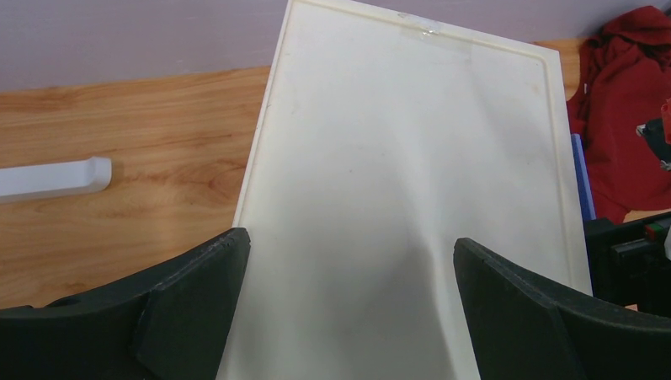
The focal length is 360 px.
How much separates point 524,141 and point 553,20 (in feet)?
1.547

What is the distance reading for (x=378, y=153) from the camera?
176mm

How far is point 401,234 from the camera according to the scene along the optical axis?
0.163 metres

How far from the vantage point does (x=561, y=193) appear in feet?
0.601

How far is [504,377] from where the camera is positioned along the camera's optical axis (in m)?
0.096

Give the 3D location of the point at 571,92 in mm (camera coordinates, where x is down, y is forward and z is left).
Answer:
(-150, 542, -363)

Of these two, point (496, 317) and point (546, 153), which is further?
point (546, 153)

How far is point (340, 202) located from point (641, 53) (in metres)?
0.619

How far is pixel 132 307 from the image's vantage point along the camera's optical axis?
7.4 centimetres

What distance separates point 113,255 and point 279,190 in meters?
0.292

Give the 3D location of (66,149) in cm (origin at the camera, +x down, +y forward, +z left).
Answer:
(-4.3, 40.2, 29.1)

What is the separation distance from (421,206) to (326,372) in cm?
8.3

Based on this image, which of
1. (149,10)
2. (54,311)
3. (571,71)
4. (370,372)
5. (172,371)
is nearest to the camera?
(54,311)

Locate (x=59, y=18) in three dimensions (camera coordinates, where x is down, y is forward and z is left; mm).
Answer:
(-163, 356, 262)

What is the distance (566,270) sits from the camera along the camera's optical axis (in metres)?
0.168

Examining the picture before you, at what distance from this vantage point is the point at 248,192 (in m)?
0.161

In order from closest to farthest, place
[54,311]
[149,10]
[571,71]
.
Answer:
[54,311]
[149,10]
[571,71]

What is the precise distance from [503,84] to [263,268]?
6.51 inches

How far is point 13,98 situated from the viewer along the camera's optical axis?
0.416 meters

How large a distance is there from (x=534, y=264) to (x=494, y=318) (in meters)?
0.079

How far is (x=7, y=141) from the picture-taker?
0.397m

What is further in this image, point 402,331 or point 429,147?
point 429,147

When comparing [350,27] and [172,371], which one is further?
[350,27]
